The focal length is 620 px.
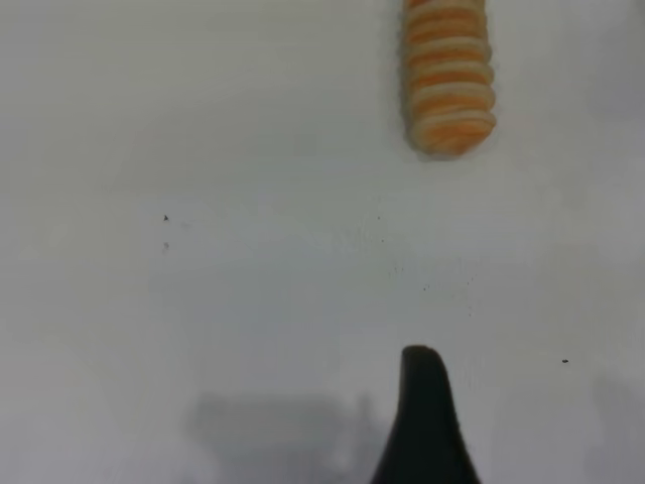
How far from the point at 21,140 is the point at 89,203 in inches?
2.78

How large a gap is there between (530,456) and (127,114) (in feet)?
1.228

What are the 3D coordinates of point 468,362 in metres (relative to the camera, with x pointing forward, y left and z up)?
(0.427, -0.096, -0.078)

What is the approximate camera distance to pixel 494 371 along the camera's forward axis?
427 millimetres

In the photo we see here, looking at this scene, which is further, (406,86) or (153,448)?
(406,86)

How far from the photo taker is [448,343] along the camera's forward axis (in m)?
0.430

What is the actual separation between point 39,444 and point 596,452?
367 millimetres

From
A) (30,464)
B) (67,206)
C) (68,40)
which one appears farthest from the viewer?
(68,40)

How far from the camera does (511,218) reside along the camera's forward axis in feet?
1.490

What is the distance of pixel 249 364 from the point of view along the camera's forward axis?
42.2 centimetres

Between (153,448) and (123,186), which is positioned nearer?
(153,448)

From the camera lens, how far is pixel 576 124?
18.65 inches

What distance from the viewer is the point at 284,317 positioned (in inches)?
16.97

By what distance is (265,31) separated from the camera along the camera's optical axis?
484 mm

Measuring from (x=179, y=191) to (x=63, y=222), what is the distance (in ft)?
0.274

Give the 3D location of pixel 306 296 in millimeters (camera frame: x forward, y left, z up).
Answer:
(435, 16, -34)

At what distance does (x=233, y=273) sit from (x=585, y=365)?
9.94 inches

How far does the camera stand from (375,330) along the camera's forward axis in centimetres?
43.1

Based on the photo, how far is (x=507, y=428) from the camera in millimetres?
418

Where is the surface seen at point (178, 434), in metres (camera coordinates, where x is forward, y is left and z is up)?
(0.410, 0.099, -0.122)

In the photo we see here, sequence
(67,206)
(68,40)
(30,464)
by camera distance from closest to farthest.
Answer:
(30,464)
(67,206)
(68,40)

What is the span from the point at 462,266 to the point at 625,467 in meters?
0.170

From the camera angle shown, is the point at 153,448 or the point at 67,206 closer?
the point at 153,448
